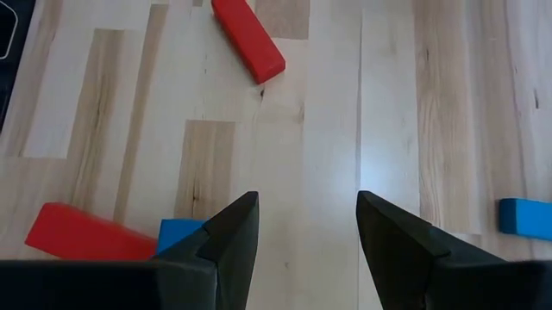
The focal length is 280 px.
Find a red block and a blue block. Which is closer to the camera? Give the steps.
Red block: pixel (255, 47), depth ≈ 20.9 cm
Blue block: pixel (523, 214), depth ≈ 18.4 cm
Depths: 18.4 < 20.9
Closer: blue block
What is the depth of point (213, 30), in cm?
22.8
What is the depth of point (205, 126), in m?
0.212
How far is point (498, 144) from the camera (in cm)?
20.9
